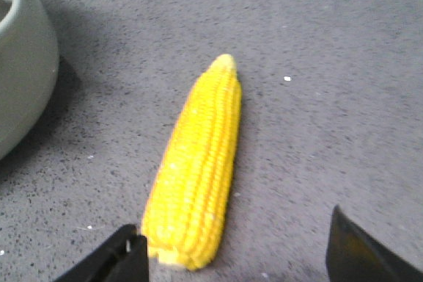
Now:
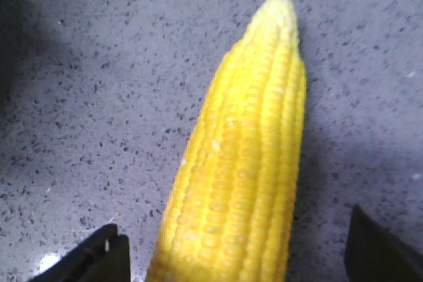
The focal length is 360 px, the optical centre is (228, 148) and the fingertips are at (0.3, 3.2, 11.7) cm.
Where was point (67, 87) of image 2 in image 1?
[103, 104]
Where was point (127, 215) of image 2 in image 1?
[140, 168]
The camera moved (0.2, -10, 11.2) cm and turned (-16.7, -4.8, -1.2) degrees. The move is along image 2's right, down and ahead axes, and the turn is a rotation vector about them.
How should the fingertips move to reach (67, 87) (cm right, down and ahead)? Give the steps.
In image 1: (103, 104)
Lens distortion: small
With the camera's turn undone = (103, 104) rotated by (16.7, 4.8, 1.2) degrees = (129, -10)
Parallax in y = -10 − 87 = -97 px
Pixels from centre = -10 − 148 = -158 px
Depth = (focal length × move down − pixels from centre × move ahead) / parallax = (360 × (-10) − (-158) × 11.2) / (-97) = (-3600 − (-1769.6)) / (-97) = -1830.4 / (-97) = 18.9 cm
Right of the camera = (x − centre x) × depth / focal length = (67 − 228) × 18.9 / 360 = -8.5 cm
Down from the camera = (y − centre y) × depth / focal length = (87 − 148) × 18.9 / 360 = -3.2 cm
Offset = (right, down, depth) − fingertips = (-8.5, -3.2, 18.9) − (0.3, 3.2, 11.7) = (-8.8, -6.4, 7.2) cm
Would the fingertips close on that exact spot? no
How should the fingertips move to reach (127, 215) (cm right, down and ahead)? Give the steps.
In image 1: (140, 168)
Lens distortion: small
With the camera's turn undone = (140, 168) rotated by (16.7, 4.8, 1.2) degrees = (170, 60)
Parallax in y = 60 − 215 = -155 px
Pixels from centre = 60 − 148 = -88 px
Depth = (focal length × move down − pixels from centre × move ahead) / parallax = (360 × (-10) − (-88) × 11.2) / (-155) = (-3600 − (-985.6)) / (-155) = -2614.4 / (-155) = 16.9 cm
Right of the camera = (x − centre x) × depth / focal length = (127 − 228) × 16.9 / 360 = -4.7 cm
Down from the camera = (y − centre y) × depth / focal length = (215 − 148) × 16.9 / 360 = 3.1 cm
Offset = (right, down, depth) − fingertips = (-4.7, 3.1, 16.9) − (0.3, 3.2, 11.7) = (-5.0, -0.1, 5.2) cm
Would the fingertips close on that exact spot? no
